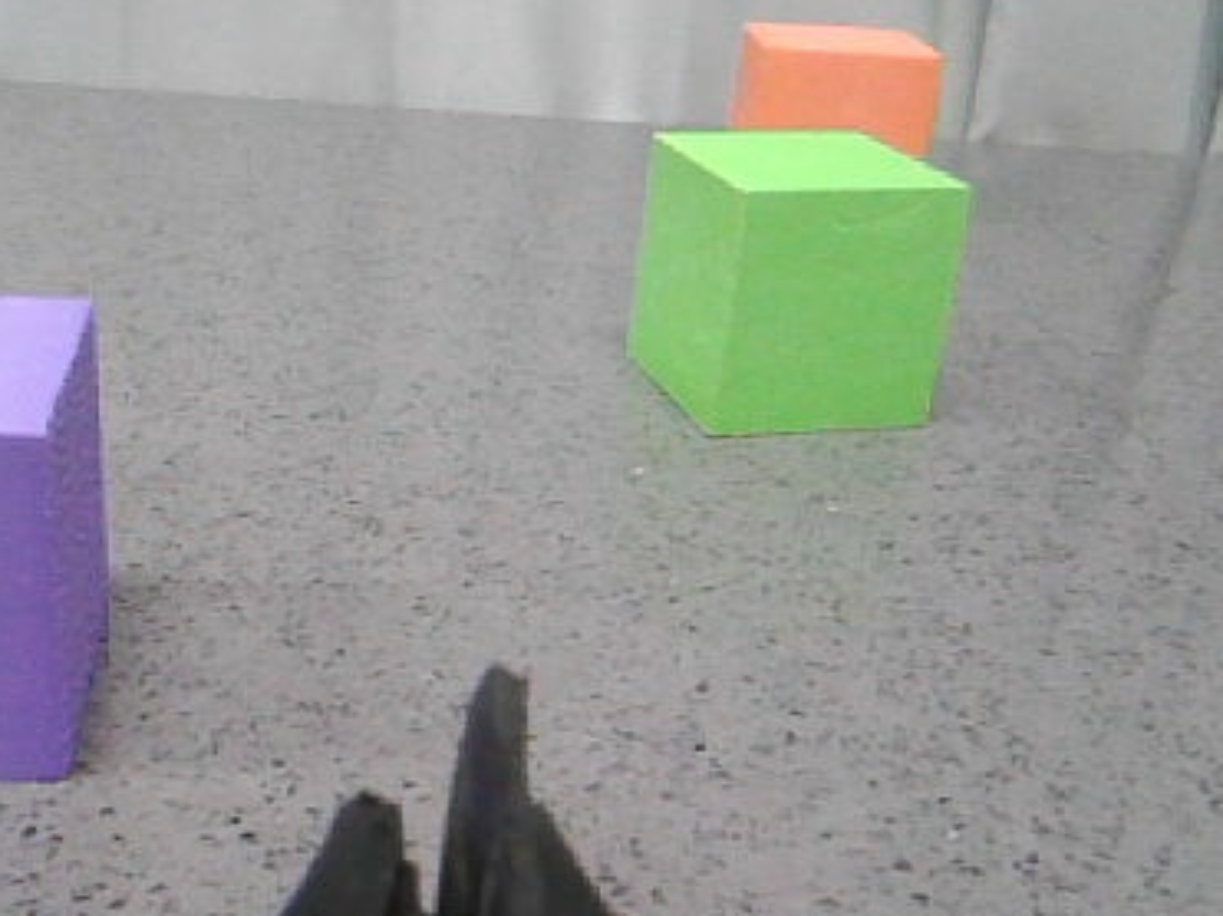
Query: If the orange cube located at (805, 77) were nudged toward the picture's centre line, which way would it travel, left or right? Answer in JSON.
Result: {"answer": "left"}
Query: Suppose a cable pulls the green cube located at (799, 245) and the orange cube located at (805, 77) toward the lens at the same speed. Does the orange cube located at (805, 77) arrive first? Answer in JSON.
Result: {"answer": "no"}
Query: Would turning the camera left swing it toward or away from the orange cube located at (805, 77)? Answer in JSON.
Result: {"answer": "away from"}
